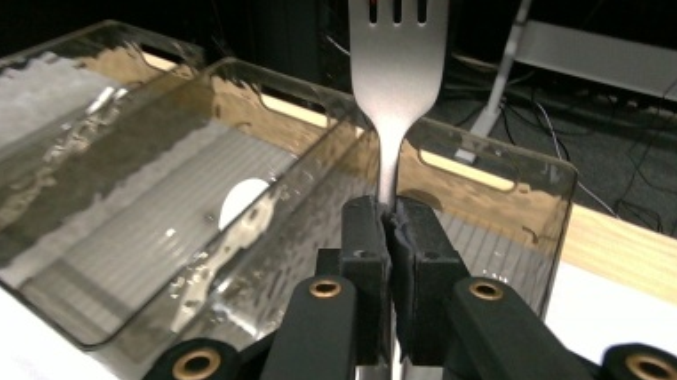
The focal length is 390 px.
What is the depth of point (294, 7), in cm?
131.5
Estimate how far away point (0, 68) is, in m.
0.377
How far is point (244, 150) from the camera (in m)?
0.403
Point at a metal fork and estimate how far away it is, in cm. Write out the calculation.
Position in the image: (395, 47)
Edge pixels: (356, 97), (436, 97)
Apparent size = 436 - 356 = 80 px
Physical size ~ 1.8 cm
Depth = focal length * physical size / apparent size = 390 * 1.8 / 80 = 8.8 cm
